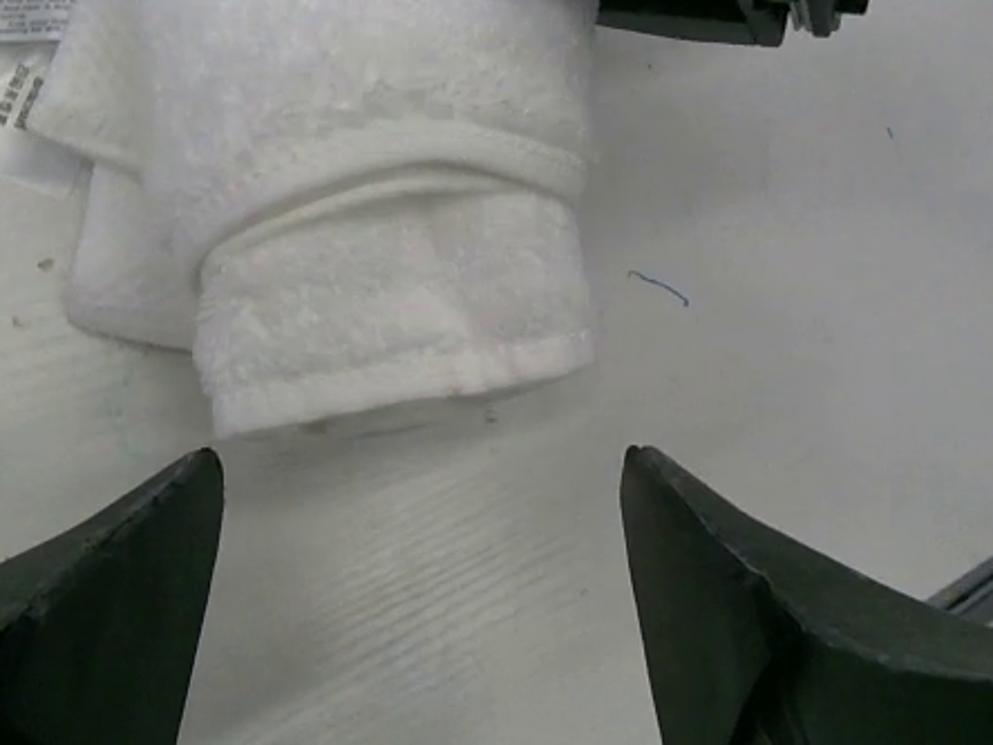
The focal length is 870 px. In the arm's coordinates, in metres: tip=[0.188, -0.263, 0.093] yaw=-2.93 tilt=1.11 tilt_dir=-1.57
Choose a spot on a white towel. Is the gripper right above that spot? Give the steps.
White towel: pixel (354, 124)
Spot straight below the gripper: (291, 492)
Error right in the picture ≈ -0.010 m, after correcting for the viewing angle (in raw pixels, the point is right of the landing spot)
Error up in the picture ≈ 0.064 m
Picture right, in the arm's axes = (cos(yaw), sin(yaw)) = (cos(-2.93), sin(-2.93)) = (-0.978, -0.210)
Picture up, in the arm's axes = (-sin(yaw), cos(yaw)) = (0.210, -0.978)
Move = error right × picture right + error up × picture up = -0.010 × (-0.978, -0.210) + 0.064 × (0.210, -0.978) = (0.023, -0.060) m
New position = tip + move = (0.188, -0.263) + (0.023, -0.060) = (0.211, -0.323) m
Distance to move = √(0.023² + (-0.060)²) = 0.064 m
Lined up (within 0.02 m)? 0.064 ≥ 0.02, so no
